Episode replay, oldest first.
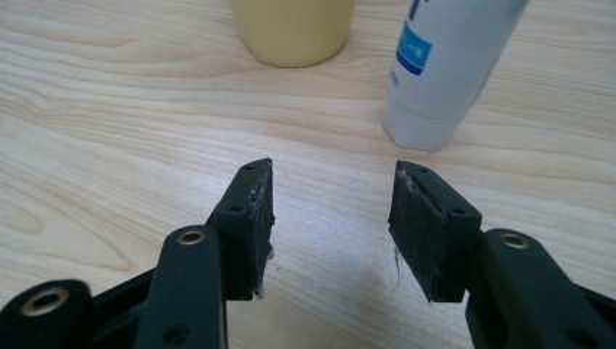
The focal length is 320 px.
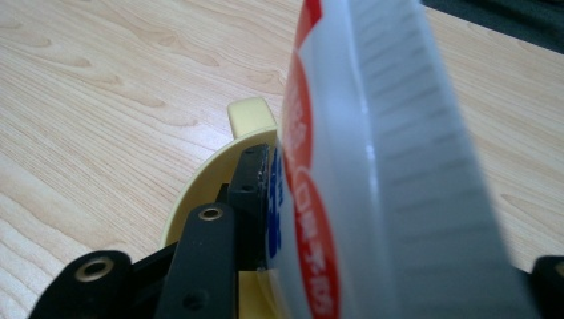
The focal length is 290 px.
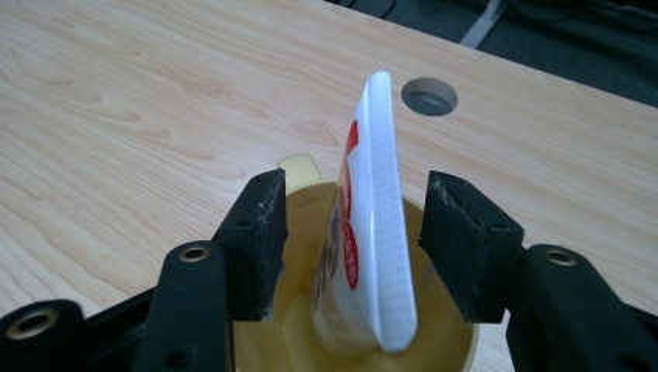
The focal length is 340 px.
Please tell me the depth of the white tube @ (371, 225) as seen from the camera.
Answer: 0.061 meters
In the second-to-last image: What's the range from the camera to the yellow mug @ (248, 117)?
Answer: 0.098 meters
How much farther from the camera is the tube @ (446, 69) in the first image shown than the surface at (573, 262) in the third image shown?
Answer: 0.046 meters
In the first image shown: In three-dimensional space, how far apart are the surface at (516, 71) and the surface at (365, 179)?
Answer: 0.122 meters
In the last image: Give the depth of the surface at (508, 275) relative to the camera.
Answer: 0.074 meters
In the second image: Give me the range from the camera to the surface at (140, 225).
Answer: 0.185 meters
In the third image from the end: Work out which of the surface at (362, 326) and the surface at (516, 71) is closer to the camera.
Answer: the surface at (362, 326)
